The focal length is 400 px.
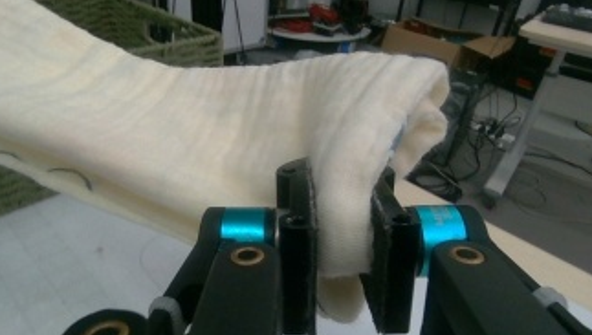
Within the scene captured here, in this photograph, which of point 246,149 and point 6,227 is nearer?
point 246,149

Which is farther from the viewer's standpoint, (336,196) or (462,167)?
(462,167)

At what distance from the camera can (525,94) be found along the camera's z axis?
251.2 cm

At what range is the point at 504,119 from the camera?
2.176m

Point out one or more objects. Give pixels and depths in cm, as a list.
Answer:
- basket [132, 22]: 55.2 cm

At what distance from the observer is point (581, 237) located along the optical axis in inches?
56.03

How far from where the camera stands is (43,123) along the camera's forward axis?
0.137m

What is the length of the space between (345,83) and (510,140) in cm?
210.2

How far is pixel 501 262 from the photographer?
0.066m

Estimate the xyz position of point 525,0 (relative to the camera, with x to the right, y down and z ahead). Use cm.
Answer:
(150.7, -109.6, 265.5)

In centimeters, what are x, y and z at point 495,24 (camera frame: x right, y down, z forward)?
(127.8, -91.4, 257.9)

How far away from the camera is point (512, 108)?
2.331 metres

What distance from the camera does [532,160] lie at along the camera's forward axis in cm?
187.1

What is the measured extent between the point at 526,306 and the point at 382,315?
3.3 centimetres

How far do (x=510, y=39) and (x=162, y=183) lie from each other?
9.250ft

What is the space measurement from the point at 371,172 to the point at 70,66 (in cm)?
14.5

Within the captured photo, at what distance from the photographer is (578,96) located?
1530 mm

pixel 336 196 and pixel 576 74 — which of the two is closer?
pixel 336 196
